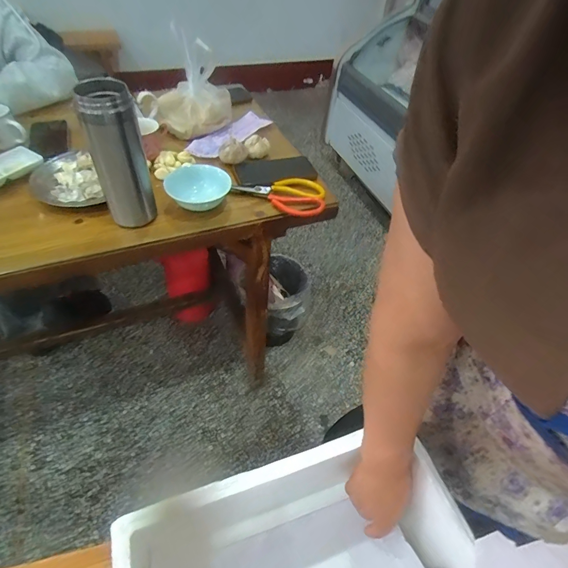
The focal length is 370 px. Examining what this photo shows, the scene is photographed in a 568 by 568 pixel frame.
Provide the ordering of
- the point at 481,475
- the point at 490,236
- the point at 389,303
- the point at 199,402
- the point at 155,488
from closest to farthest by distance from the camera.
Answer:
the point at 490,236
the point at 389,303
the point at 481,475
the point at 155,488
the point at 199,402

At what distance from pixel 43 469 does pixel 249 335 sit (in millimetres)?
688

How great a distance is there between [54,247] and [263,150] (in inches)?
17.84

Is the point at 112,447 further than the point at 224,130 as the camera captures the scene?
Yes

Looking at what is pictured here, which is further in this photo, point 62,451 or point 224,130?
point 62,451

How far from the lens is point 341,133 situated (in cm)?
197.0

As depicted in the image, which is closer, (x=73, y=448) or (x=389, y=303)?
(x=389, y=303)

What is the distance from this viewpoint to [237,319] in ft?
4.480

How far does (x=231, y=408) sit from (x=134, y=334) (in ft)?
1.517

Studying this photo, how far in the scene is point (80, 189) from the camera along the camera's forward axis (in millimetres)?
657

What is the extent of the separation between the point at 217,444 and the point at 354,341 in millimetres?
608

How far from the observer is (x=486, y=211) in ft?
0.626

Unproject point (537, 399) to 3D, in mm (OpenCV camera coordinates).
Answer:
(147, 67, 217)

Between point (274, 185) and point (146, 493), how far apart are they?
0.898m

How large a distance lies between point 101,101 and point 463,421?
63.2 centimetres

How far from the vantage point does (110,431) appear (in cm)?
112.2

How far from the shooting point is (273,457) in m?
1.107

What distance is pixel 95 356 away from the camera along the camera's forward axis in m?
1.286

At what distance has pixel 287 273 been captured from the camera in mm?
1329

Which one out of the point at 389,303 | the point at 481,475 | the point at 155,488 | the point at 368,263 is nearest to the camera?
the point at 389,303

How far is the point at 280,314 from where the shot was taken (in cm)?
116.5

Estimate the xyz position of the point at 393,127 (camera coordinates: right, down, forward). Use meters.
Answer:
(0.596, -0.855, 2.039)

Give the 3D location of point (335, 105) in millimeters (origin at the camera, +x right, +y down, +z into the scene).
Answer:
(273, -939, 1967)
